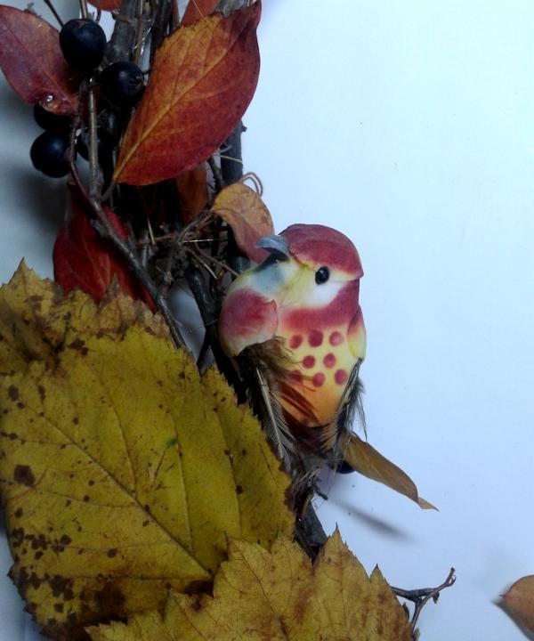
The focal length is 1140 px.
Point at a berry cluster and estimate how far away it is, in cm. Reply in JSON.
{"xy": [111, 94], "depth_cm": 22.9}
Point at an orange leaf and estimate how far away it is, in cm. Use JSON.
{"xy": [245, 217], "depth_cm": 24.3}
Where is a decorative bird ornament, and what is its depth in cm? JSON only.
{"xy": [299, 344], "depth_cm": 21.8}
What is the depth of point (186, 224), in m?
0.249
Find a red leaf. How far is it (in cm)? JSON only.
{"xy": [91, 255], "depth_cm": 23.4}
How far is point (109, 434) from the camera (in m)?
0.210
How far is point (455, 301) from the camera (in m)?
0.276
